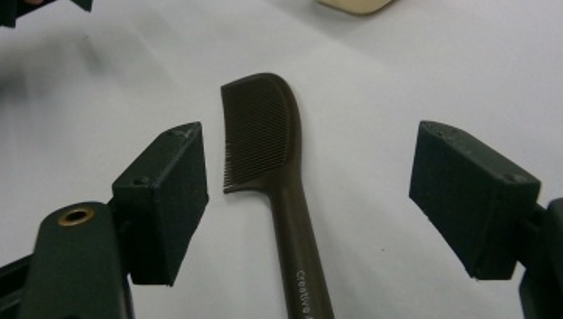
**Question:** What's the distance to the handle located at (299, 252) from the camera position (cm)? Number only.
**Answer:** 14.9

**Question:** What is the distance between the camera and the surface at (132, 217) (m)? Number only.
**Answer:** 0.073

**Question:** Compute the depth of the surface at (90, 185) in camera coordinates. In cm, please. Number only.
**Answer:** 22.9

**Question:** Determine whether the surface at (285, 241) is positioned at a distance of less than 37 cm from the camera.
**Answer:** yes

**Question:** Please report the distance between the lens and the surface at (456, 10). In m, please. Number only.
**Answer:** 0.261

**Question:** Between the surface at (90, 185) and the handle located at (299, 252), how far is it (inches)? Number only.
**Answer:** 6.3

